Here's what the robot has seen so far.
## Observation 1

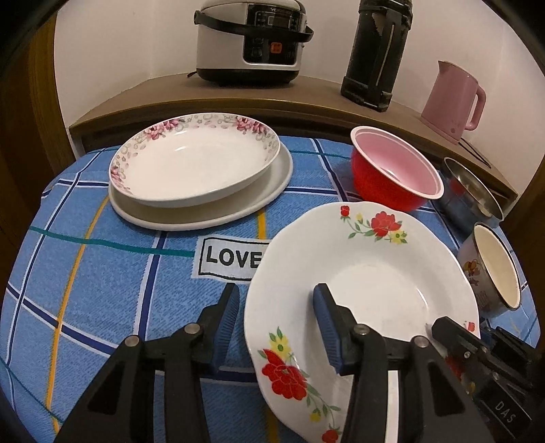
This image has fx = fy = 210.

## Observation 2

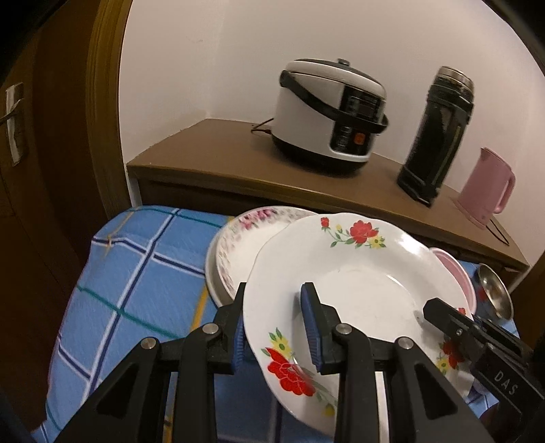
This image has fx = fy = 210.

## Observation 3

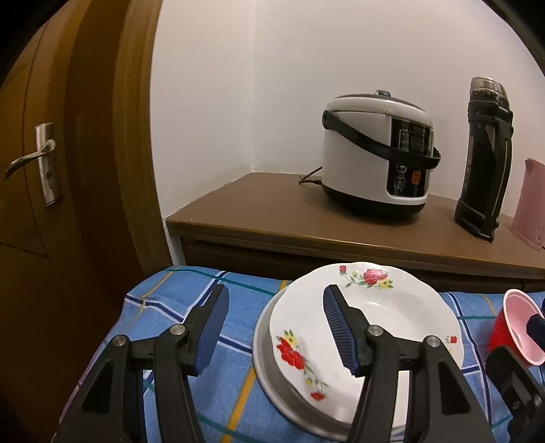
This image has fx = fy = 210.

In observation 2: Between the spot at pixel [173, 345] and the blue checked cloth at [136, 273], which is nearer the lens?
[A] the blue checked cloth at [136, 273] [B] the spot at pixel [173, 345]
[B] the spot at pixel [173, 345]
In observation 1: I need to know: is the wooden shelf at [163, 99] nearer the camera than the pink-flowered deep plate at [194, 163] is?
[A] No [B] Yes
[A] No
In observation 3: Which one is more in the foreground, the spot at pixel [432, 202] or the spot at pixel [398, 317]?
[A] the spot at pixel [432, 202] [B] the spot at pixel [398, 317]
[B] the spot at pixel [398, 317]
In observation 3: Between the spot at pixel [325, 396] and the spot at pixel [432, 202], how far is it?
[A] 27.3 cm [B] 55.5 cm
[B] 55.5 cm
